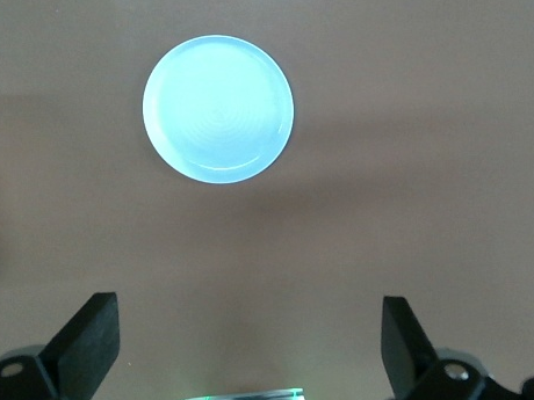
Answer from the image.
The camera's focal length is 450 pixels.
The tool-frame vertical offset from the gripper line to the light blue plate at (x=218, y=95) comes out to 73 millimetres up.
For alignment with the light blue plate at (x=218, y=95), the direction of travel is left.
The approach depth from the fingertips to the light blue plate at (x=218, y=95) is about 414 millimetres.
